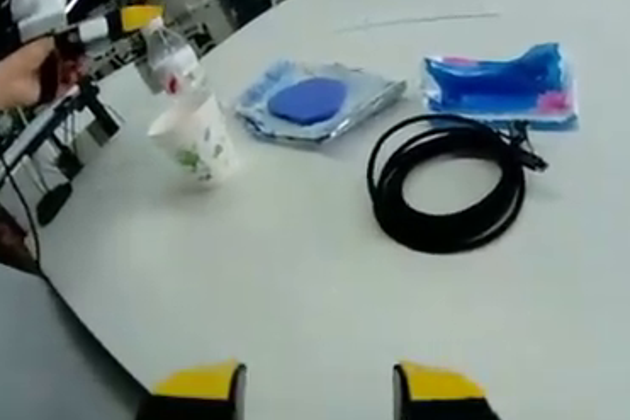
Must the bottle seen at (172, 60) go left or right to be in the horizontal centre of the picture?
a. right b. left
a. right
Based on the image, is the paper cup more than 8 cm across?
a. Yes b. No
b. No
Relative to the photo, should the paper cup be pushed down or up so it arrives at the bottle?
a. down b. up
b. up
